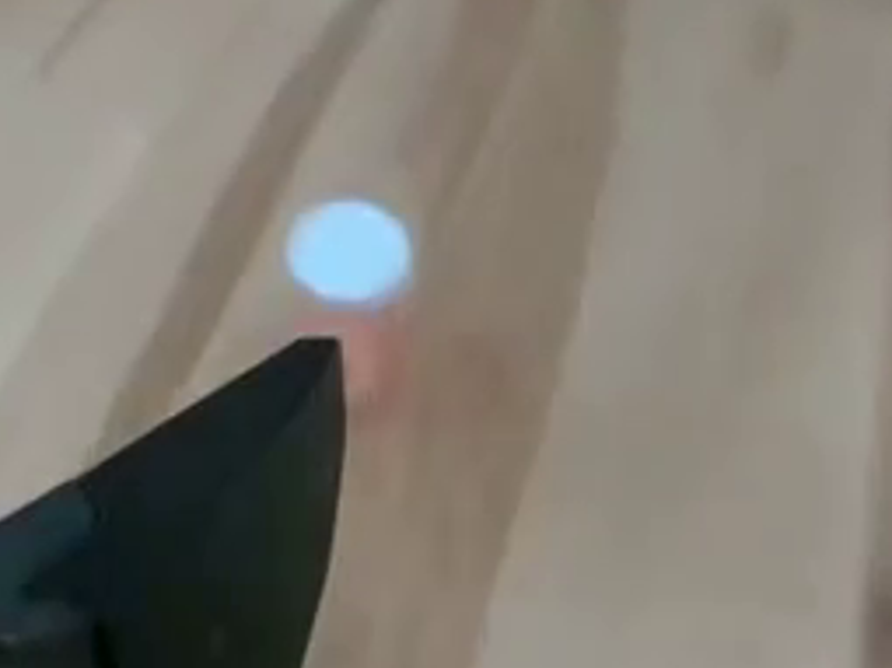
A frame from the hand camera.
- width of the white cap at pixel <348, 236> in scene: 27 mm
